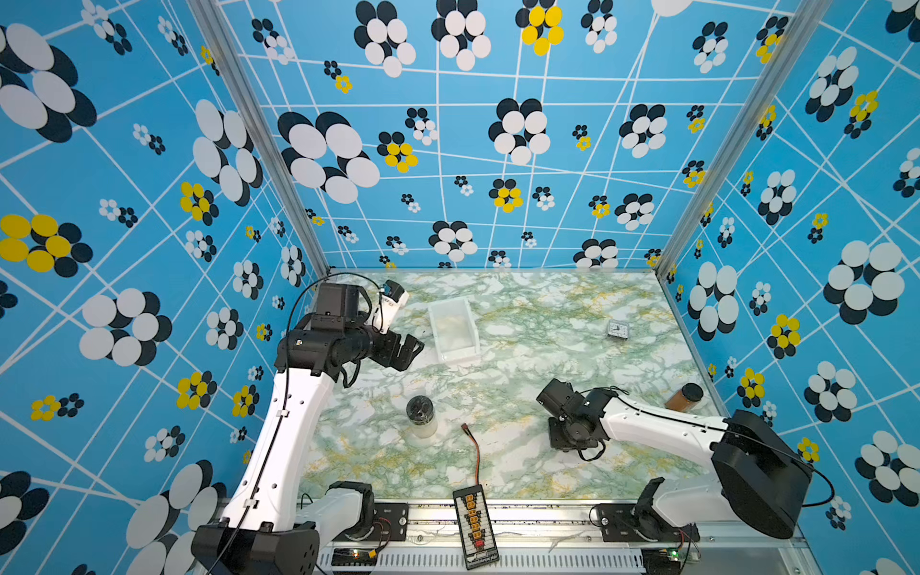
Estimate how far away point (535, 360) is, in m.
1.008
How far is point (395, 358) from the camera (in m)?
0.644
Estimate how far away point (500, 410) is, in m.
0.911
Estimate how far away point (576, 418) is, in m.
0.644
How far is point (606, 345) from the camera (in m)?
1.034
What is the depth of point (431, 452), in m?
0.847
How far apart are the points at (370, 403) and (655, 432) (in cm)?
67.6
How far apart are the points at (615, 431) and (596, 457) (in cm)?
12.6
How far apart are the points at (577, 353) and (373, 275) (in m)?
0.716
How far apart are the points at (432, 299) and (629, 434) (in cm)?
72.6
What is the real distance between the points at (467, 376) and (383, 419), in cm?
24.6
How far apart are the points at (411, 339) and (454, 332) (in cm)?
44.0
